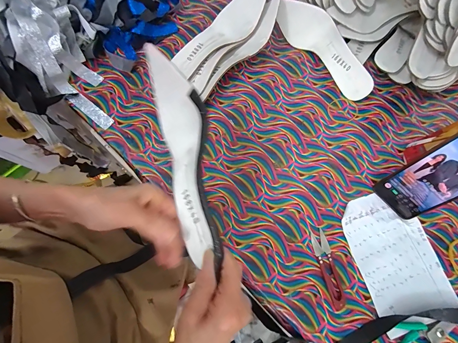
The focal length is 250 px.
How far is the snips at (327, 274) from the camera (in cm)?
38.8
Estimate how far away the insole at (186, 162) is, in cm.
29.3
